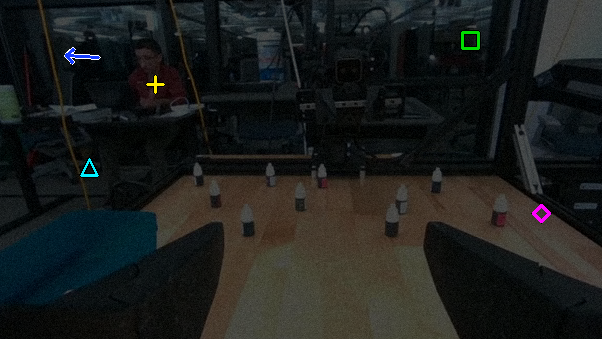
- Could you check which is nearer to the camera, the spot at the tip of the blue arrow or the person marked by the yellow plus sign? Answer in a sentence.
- Weighing the spot at the tip of the blue arrow against the person marked by the yellow plus sign for camera distance, the nearer is the person marked by the yellow plus sign.
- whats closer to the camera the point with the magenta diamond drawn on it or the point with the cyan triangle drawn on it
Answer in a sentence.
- Measured from the camera, the closer of the point with the magenta diamond drawn on it and the point with the cyan triangle drawn on it is the point with the magenta diamond drawn on it.
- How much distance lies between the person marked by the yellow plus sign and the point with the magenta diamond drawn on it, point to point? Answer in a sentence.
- The Euclidean distance from the person marked by the yellow plus sign to the point with the magenta diamond drawn on it measures 2.15 meters.
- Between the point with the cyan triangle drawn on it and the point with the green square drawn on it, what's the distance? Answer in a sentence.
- As the crow flies, the point with the cyan triangle drawn on it to the point with the green square drawn on it is 3.52 meters.
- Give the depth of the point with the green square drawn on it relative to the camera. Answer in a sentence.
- The camera sees the point with the green square drawn on it at a depth of 2.82 meters.
